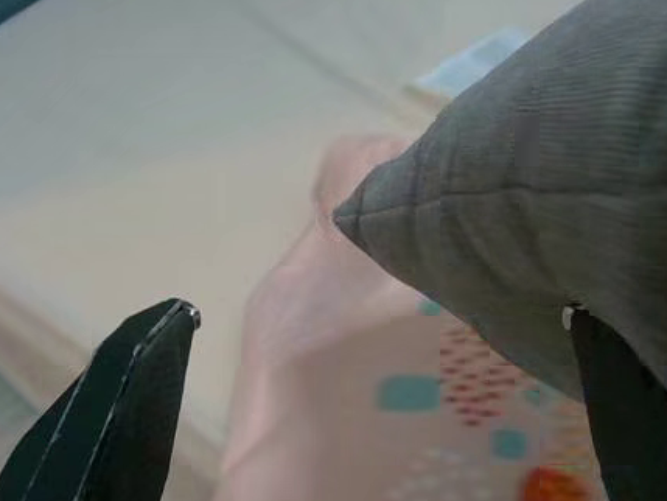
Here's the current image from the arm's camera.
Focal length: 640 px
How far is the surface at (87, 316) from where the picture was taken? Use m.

~0.538 m

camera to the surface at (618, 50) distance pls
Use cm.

~8.4 cm

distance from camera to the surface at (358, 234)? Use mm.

~206 mm

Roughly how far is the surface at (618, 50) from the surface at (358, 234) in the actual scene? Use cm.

~12.8 cm

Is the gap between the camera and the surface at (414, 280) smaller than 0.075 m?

No

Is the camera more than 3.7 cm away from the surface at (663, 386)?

Yes

